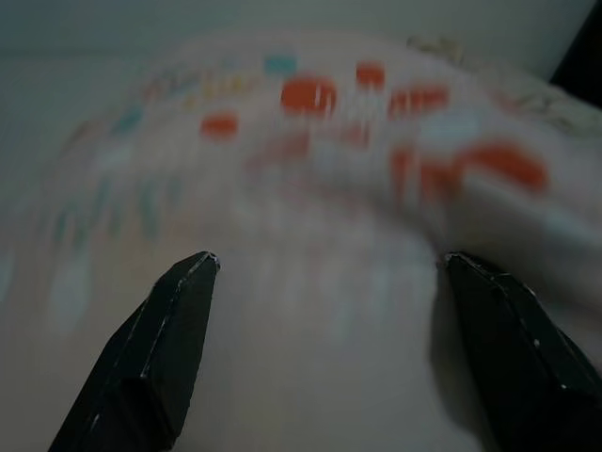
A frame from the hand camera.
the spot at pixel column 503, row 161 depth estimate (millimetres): 100
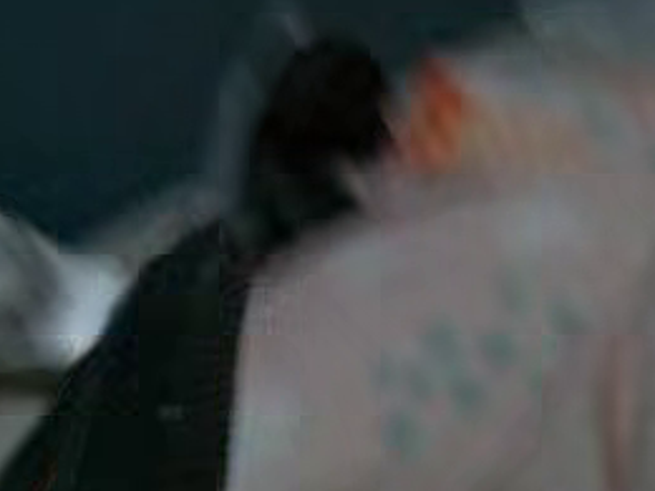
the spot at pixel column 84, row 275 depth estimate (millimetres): 354
